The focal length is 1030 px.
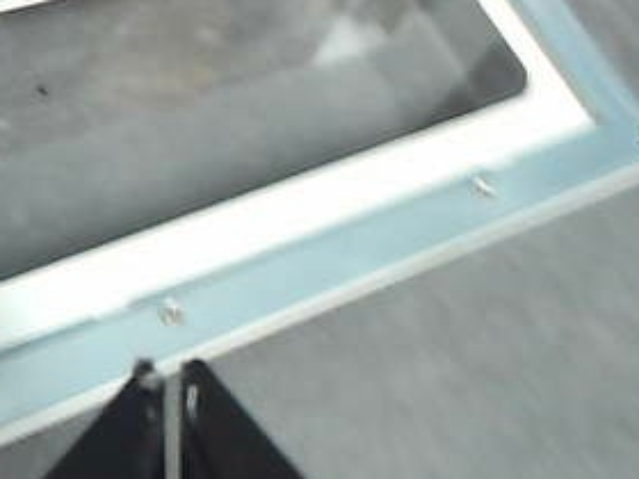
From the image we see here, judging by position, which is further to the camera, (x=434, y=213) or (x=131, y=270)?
(x=434, y=213)

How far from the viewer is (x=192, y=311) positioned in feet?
0.979

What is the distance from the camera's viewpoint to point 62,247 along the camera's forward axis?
33.6 cm

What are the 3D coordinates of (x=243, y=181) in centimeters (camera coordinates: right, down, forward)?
(-2.7, -2.1, 37.3)

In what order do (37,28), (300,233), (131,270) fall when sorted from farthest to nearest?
1. (37,28)
2. (300,233)
3. (131,270)

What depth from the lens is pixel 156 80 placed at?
0.379 metres

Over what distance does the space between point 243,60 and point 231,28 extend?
1.5 centimetres

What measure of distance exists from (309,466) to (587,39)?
19.3 centimetres

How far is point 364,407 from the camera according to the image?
35.4 cm

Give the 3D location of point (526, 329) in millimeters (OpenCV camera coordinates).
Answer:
(73, 32, 391)

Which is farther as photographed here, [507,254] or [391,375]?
[507,254]

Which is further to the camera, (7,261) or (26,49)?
(26,49)

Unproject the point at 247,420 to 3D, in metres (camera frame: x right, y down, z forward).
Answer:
(-0.007, 0.017, 0.100)

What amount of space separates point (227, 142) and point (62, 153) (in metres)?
0.062

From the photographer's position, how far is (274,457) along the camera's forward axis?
0.096 metres

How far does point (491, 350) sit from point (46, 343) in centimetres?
16.9

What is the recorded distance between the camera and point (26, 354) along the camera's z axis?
0.900ft

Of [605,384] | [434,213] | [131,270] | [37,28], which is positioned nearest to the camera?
[131,270]

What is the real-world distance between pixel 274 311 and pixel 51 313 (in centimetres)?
6.5

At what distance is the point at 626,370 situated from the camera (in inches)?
15.75

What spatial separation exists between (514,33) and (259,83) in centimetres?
9.8

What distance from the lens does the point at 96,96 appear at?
36.6 centimetres

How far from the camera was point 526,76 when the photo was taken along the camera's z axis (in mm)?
393
